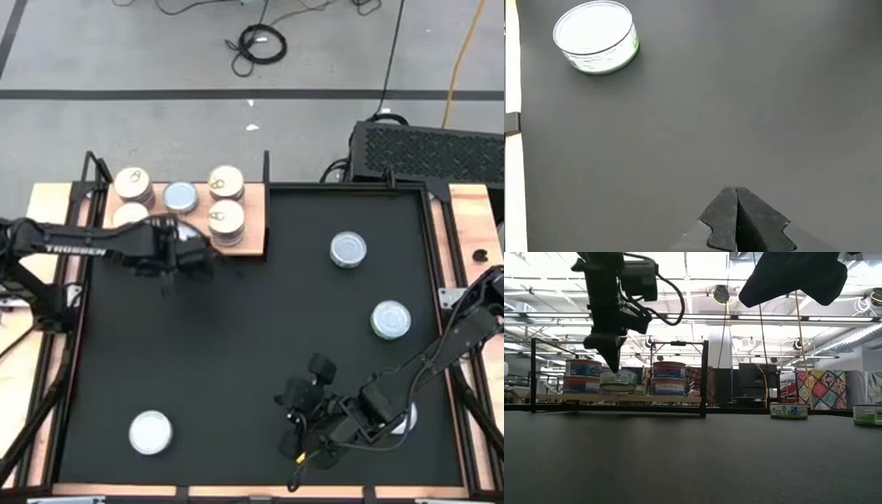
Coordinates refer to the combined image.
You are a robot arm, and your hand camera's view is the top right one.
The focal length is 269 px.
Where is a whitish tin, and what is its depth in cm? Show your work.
Pixel: (597, 37)
Edge pixels: (560, 47), (634, 27)
Apparent size = √((634 − 560)² + (47 − 27)²) = 77 px
Physical size ≈ 8.0 cm
Depth = focal length × physical size / apparent size = 269 × 8.0 / 77 = 27.9 cm
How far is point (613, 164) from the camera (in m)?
0.25
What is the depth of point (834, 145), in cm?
24.2
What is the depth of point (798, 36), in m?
0.31
